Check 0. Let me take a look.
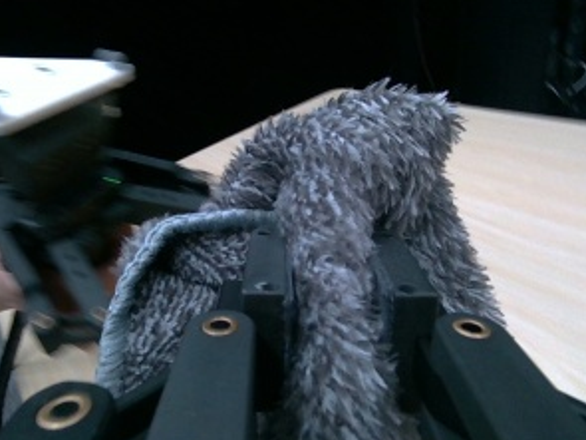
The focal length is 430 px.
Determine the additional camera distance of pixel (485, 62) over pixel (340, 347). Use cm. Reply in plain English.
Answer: The difference in camera distance, pixel (485, 62) minus pixel (340, 347), is 152.1 centimeters.
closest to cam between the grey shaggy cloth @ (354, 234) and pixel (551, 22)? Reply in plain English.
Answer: In the depth comparison of the grey shaggy cloth @ (354, 234) and pixel (551, 22), the closer one is the grey shaggy cloth @ (354, 234).
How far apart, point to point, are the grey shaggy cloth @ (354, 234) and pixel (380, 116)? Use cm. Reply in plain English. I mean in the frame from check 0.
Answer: The distance of the grey shaggy cloth @ (354, 234) from pixel (380, 116) is about 3.0 centimeters.
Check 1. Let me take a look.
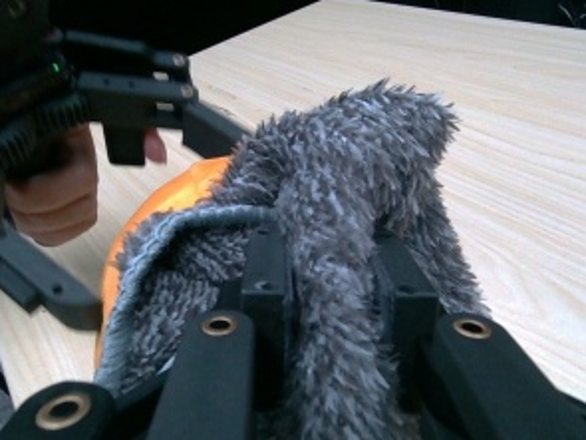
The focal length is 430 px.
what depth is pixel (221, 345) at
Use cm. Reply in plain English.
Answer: Judging by eye, pixel (221, 345) is 6.4 centimeters from the camera.
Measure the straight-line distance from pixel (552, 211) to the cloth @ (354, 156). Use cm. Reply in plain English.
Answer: Straight-line distance, pixel (552, 211) to the cloth @ (354, 156): 23.7 centimeters.
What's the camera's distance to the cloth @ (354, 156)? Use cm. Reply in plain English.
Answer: The distance from the camera to the cloth @ (354, 156) is 9.2 centimeters.
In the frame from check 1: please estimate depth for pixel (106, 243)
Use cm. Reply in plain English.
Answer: The distance between the lens and pixel (106, 243) is 31.6 centimeters.
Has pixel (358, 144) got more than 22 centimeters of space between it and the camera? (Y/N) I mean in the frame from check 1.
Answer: N
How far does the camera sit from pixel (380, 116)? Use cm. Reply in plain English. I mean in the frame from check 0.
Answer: Measured from the camera, pixel (380, 116) is 9.9 centimeters away.
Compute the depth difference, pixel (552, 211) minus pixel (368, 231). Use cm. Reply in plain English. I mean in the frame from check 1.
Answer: The distance from the camera to pixel (552, 211) exceeds that to pixel (368, 231) by 18.6 centimeters.
